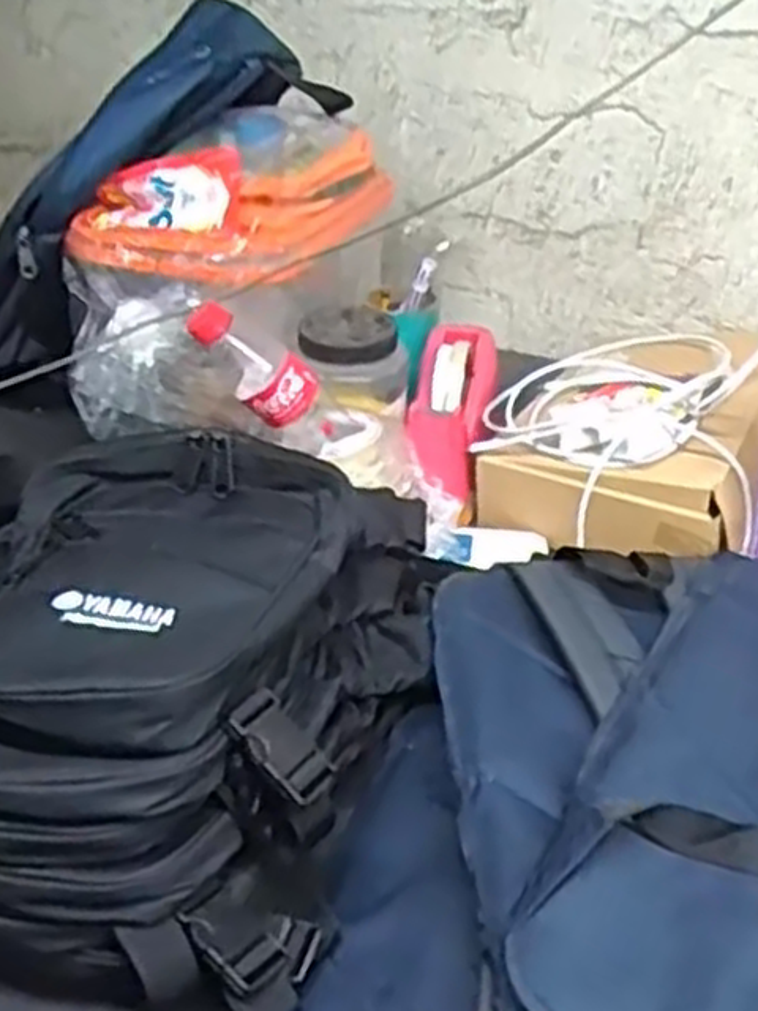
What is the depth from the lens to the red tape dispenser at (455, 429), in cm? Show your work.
Opposite edges: (478, 326), (443, 492)
Real span parallel to the image plane ≈ 14.9 cm
Apparent span = √((478 − 443)² + (492 − 326)²) = 170 px
Focal length ≈ 1110 px
Distance from the camera = focal length × real span / apparent span = 1110 × 14.9 / 170 = 97.3 cm
